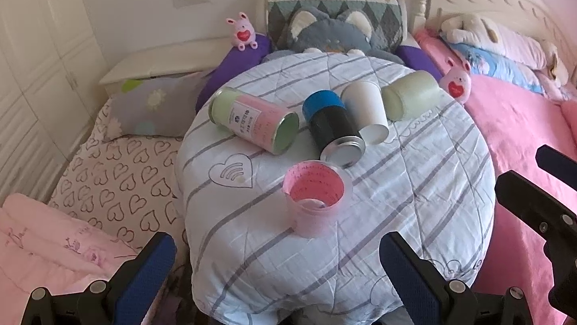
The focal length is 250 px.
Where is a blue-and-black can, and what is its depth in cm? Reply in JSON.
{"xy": [335, 135], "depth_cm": 30.6}
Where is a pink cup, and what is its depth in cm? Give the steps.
Pixel: (317, 189)
Edges: (295, 230), (328, 164)
Size in the image = √((328 − 295)² + (230 − 164)²) = 74 px
Real size ≈ 8.2 cm
Depth = focal length × real size ÷ size in the image = 250 × 8.2 ÷ 74 = 27.7 cm
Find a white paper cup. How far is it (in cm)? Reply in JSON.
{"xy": [362, 98], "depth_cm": 35.5}
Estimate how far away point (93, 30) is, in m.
1.382
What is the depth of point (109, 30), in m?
1.386
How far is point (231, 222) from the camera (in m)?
0.299
